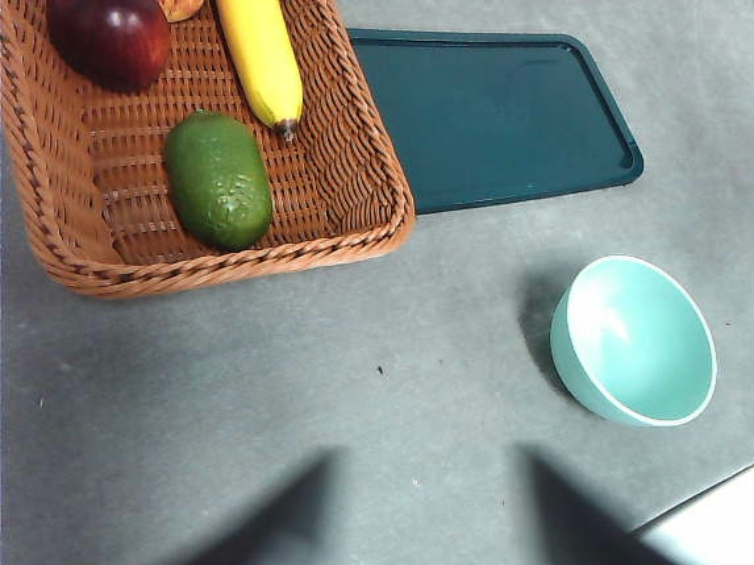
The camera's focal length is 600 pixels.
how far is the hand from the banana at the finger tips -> about 13.2 in
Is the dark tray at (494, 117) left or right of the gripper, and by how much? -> 2.0 in to the right
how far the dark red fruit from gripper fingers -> about 12.8 in
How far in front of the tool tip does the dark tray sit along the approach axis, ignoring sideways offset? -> about 16.7 in
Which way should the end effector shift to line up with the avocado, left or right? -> left
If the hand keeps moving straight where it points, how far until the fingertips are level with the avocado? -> about 8.5 in
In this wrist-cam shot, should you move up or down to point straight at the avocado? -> up
